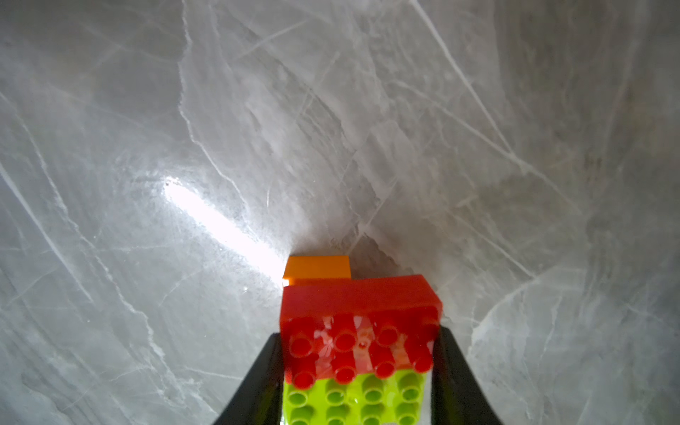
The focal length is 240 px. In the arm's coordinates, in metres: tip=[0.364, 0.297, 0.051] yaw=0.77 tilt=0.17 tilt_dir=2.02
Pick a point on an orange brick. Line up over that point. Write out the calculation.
Orange brick: at (318, 266)
Where the gripper would land: (339, 347)
Error right in the image ≈ -0.009 m
Error up in the image ≈ 0.018 m
Image right, in the arm's axes = (cos(yaw), sin(yaw)) = (cos(0.77), sin(0.77)) = (0.718, 0.696)
Image up, in the arm's axes = (-sin(yaw), cos(yaw)) = (-0.696, 0.718)
Move = error right · image right + error up · image up = -0.009 · (0.718, 0.696) + 0.018 · (-0.696, 0.718) = (-0.019, 0.007) m
Target = tip + move = (0.364, 0.297) + (-0.019, 0.007) = (0.345, 0.304) m
Distance to move = √((-0.019)² + 0.007²) = 0.02025 m
Already lined up (within 0.02 m)? 0.02025 ≥ 0.02, so no
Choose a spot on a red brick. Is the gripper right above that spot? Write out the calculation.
Red brick: at (357, 298)
Where the gripper would land: (339, 347)
Error right in the image ≈ 0.007 m
Error up in the image ≈ 0.017 m
Image right, in the arm's axes = (cos(yaw), sin(yaw)) = (cos(0.77), sin(0.77)) = (0.718, 0.696)
Image up, in the arm's axes = (-sin(yaw), cos(yaw)) = (-0.696, 0.718)
Move = error right · image right + error up · image up = 0.007 · (0.718, 0.696) + 0.017 · (-0.696, 0.718) = (-0.007, 0.017) m
Target = tip + move = (0.364, 0.297) + (-0.007, 0.017) = (0.357, 0.314) m
Distance to move = √((-0.007)² + 0.017²) = 0.018 m
Lined up (within 0.02 m)? 0.018 < 0.02, so yes
